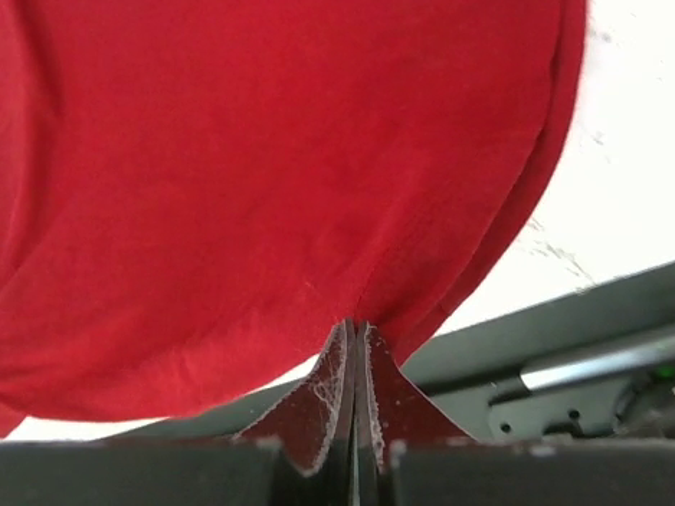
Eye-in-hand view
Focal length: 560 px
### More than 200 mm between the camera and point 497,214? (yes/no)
Yes

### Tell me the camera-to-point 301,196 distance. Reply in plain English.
Point 301,196 lies at roughly 358 mm from the camera.

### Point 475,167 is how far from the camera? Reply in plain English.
The estimated depth of point 475,167 from the camera is 298 mm.

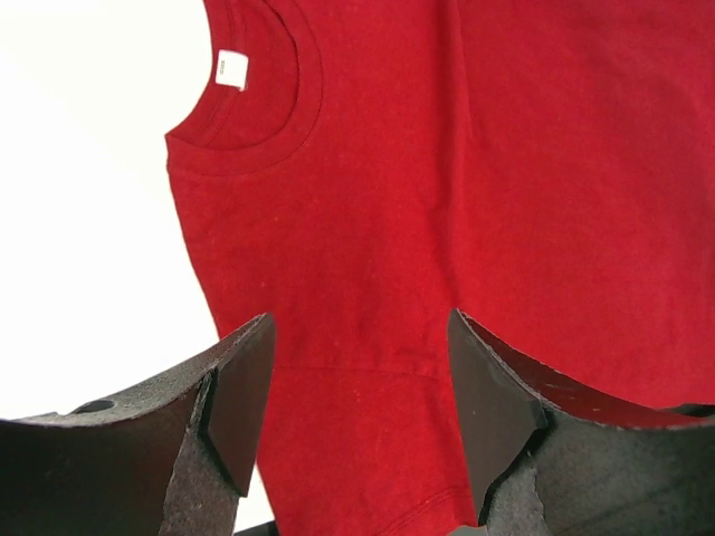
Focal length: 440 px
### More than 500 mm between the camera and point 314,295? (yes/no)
No

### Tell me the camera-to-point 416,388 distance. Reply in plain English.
Point 416,388 lies at roughly 347 mm from the camera.

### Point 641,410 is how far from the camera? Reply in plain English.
The estimated depth of point 641,410 from the camera is 71 mm.

